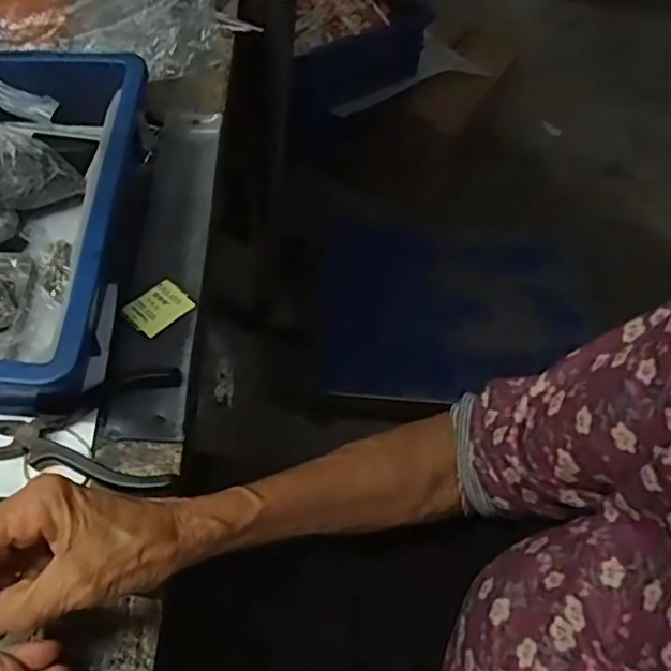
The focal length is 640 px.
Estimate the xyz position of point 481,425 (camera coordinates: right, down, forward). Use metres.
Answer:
(0.082, 0.052, 0.390)

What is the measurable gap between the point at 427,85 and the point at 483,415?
3.625 ft

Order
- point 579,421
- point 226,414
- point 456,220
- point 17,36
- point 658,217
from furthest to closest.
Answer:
1. point 658,217
2. point 456,220
3. point 226,414
4. point 17,36
5. point 579,421

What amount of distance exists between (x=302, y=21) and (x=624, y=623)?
1.320 meters

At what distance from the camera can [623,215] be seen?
5.950 feet

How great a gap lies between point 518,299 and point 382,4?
2.214ft

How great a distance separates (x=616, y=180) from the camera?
1777 mm

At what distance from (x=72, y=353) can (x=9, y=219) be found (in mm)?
178

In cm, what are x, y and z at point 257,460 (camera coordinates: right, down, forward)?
(-15.0, 23.3, 119.7)

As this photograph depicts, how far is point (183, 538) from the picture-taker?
0.309 m

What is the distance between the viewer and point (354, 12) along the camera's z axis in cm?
136.8

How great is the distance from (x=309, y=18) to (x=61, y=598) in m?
1.328

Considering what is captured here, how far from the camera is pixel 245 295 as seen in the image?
1.308m

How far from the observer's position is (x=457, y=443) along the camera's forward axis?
1.312 feet

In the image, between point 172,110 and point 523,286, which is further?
point 523,286

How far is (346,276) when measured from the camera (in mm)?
1166

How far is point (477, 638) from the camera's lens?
0.355 m

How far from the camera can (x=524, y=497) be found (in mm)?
386

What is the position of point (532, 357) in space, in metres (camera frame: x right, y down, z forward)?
(0.336, 0.038, 1.190)

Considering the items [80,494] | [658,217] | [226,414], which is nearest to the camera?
[80,494]

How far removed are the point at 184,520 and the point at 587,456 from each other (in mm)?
198

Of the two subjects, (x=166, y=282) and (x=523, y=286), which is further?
(x=523, y=286)

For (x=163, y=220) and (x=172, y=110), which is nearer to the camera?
(x=163, y=220)
